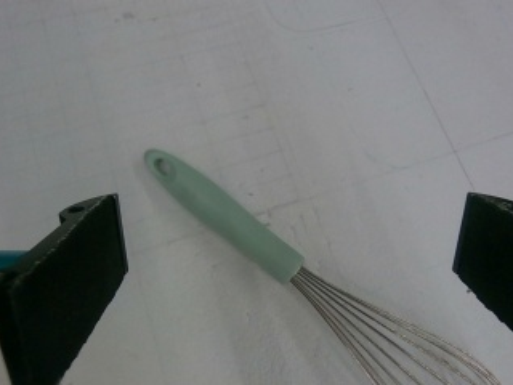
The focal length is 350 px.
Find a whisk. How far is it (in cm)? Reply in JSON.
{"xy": [401, 355], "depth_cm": 22.2}
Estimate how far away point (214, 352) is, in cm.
21.5
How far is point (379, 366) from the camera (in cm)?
21.9
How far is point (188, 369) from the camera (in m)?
0.210
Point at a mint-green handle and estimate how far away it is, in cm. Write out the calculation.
Position in the image: (197, 194)
Opposite edges: (148, 153), (294, 273)
Span in the image = sqrt((294 - 148)**2 + (273 - 153)**2) = 189 px
Physical span ~ 12.3 cm
Depth = focal length * physical span / span in the image = 350 * 12.3 / 189 = 22.8 cm
